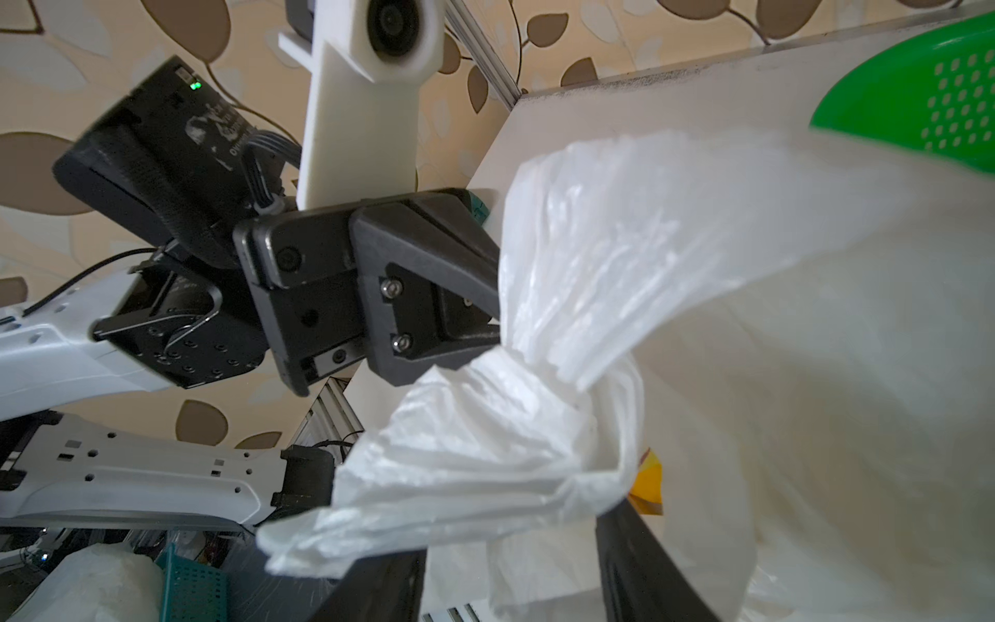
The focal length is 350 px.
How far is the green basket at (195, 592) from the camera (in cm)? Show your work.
Actual span ≈ 10.1 cm
Edges: (165, 582), (226, 582)
Span in pixels = 226 − 165 = 61 px
Depth = focal length × actual span / span in pixels = 350 × 10.1 / 61 = 58.0 cm
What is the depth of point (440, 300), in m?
0.140
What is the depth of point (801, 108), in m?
0.382
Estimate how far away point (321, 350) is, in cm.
13.9
